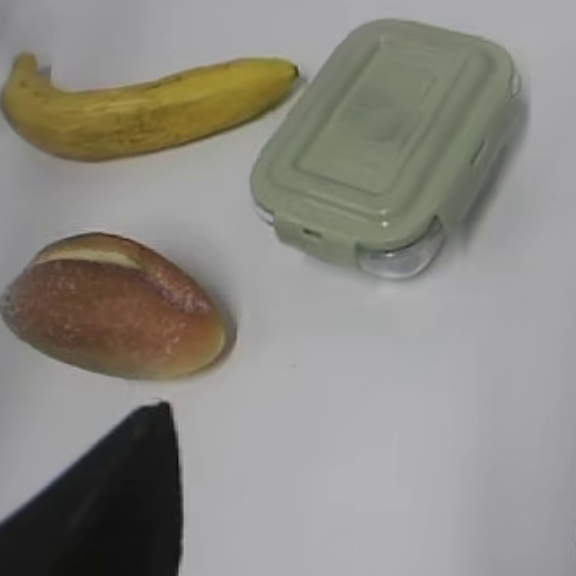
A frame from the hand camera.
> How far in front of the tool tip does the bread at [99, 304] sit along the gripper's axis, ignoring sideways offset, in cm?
25.6 cm or so.
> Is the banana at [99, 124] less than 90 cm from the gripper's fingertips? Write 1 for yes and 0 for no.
1
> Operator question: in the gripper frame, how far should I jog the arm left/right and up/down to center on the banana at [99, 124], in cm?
It's 15.3 cm to the left and 5.0 cm down in the gripper's frame.
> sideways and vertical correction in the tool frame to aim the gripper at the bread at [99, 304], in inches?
To center the bread at [99, 304] on the tool axis, the gripper moves 4.8 in to the left and 3.9 in down.
